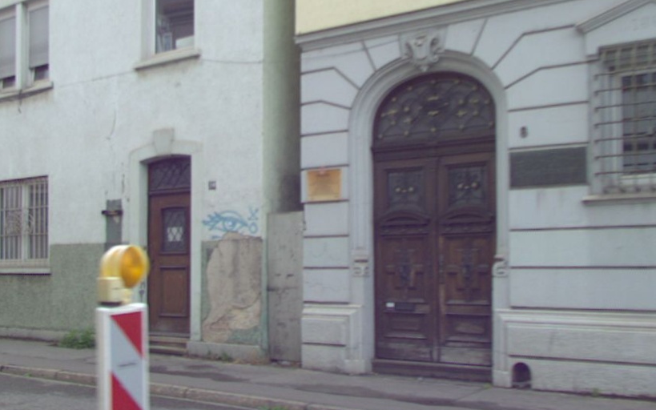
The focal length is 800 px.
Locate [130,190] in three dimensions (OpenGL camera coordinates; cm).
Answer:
(-314, 23, -1247)

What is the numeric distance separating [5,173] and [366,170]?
7.46m

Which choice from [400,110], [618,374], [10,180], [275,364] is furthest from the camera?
[10,180]

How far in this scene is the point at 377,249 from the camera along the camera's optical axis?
10.5m

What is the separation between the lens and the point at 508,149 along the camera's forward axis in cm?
953

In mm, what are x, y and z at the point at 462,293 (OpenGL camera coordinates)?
(1643, -1064, -9988)

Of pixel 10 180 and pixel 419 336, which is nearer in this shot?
pixel 419 336

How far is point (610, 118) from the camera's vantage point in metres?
8.96

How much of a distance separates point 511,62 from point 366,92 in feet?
6.30

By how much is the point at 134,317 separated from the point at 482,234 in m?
5.60

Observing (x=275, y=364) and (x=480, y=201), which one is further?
(x=275, y=364)

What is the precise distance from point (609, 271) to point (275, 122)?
194 inches

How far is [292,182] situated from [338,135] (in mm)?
1394

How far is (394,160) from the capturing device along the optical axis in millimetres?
10479

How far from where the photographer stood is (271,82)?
37.4 ft

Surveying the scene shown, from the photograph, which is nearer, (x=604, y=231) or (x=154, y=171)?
(x=604, y=231)

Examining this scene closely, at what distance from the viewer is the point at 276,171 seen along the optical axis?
11.4 metres

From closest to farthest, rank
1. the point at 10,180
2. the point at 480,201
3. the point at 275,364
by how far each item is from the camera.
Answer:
the point at 480,201
the point at 275,364
the point at 10,180

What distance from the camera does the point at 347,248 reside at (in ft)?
34.2

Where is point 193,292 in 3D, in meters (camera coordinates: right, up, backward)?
(-1.99, -1.26, -11.64)

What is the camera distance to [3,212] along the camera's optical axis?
14.9 meters

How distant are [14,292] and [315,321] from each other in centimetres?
652

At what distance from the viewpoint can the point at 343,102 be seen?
10612 mm
